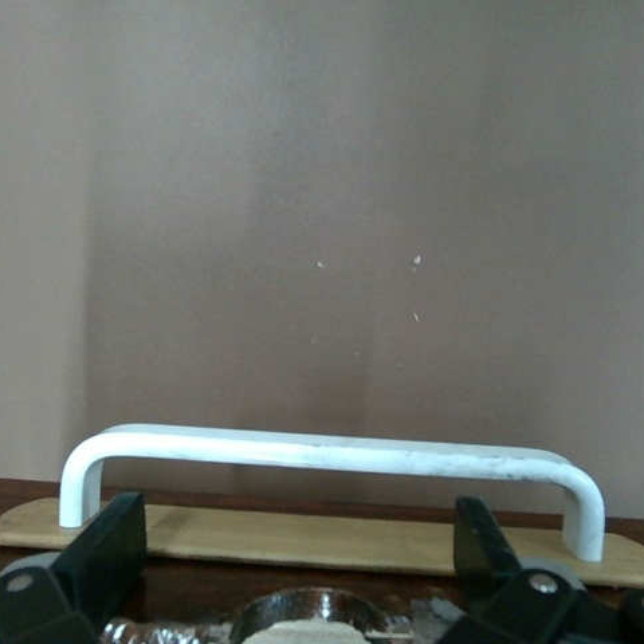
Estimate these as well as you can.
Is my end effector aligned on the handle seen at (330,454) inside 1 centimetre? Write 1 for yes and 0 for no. 0
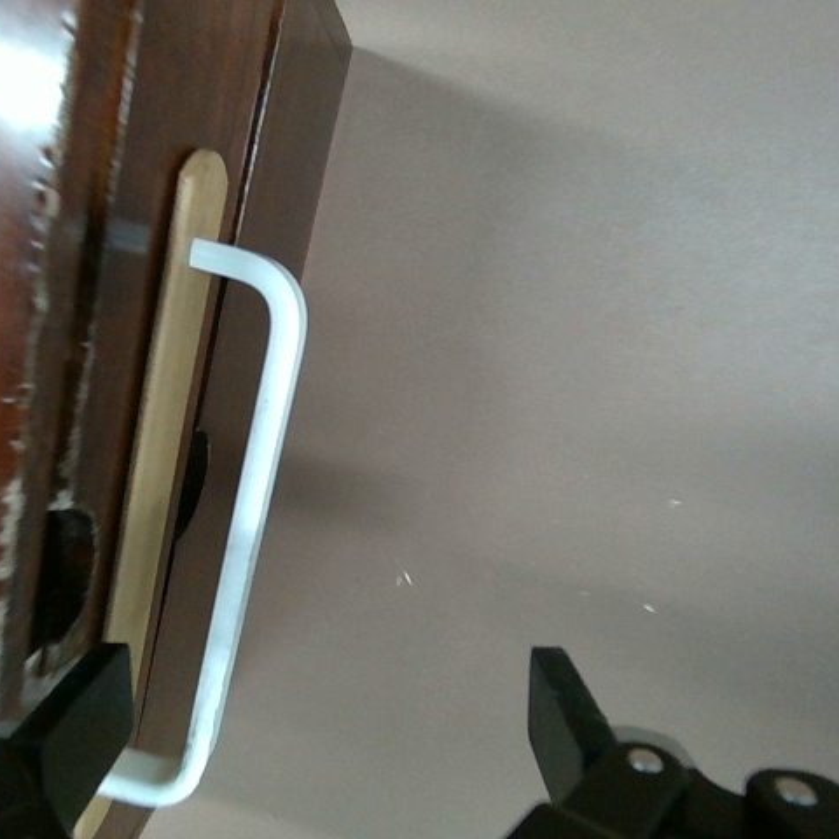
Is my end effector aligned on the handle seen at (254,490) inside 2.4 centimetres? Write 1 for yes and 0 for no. 0
